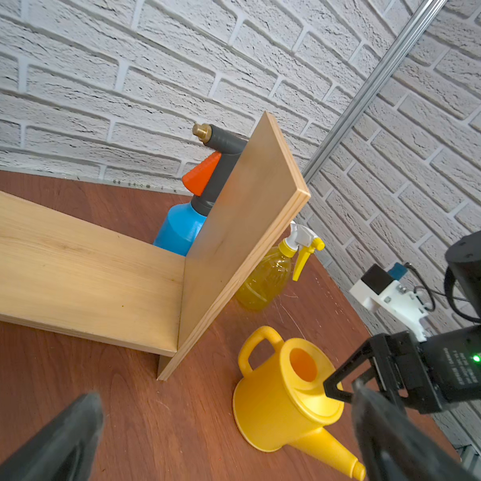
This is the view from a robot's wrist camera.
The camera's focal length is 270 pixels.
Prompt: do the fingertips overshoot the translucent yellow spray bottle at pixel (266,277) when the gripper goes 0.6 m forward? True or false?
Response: true

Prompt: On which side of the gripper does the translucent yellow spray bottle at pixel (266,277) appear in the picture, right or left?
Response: right

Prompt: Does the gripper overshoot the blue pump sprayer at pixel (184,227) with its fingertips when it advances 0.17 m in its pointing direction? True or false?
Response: false

